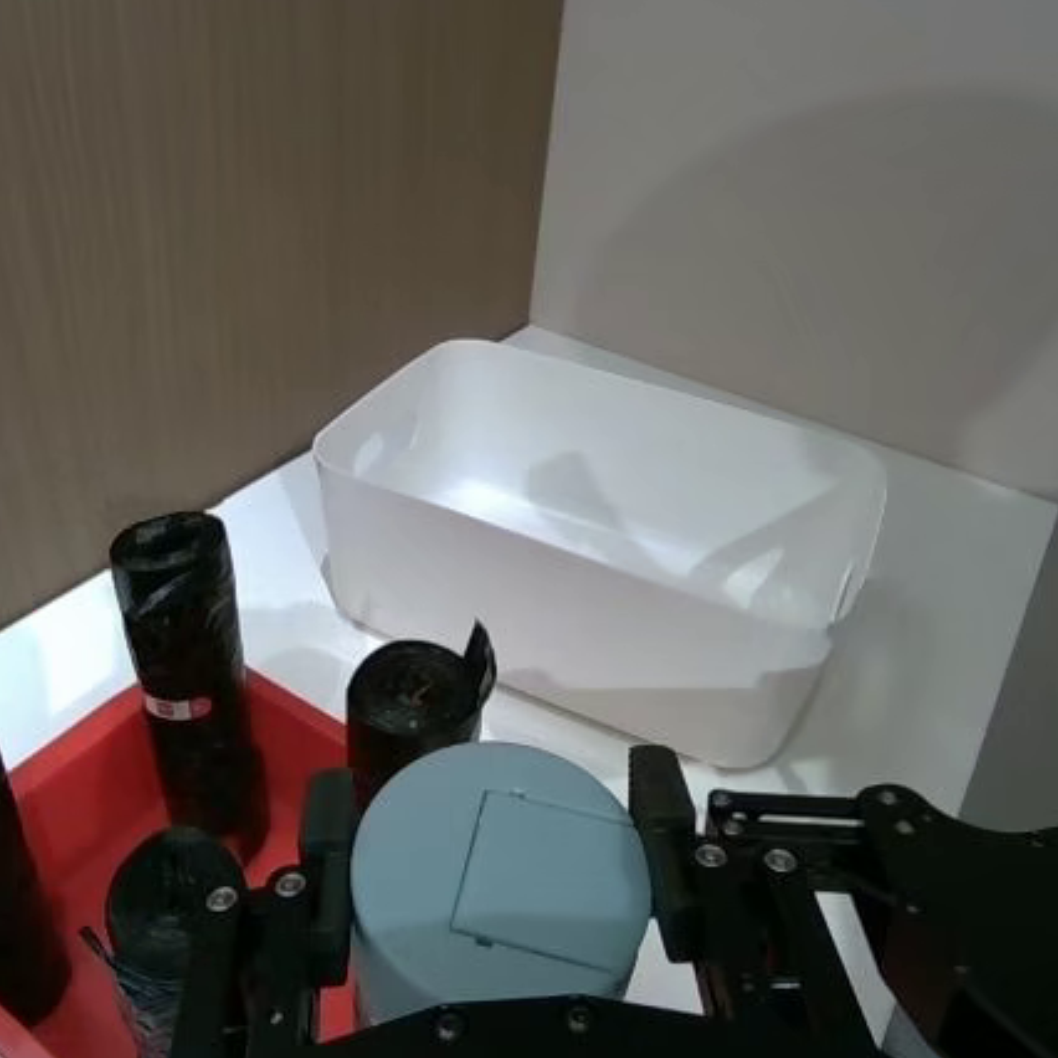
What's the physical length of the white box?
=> 33 cm
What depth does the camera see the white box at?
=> 67 cm
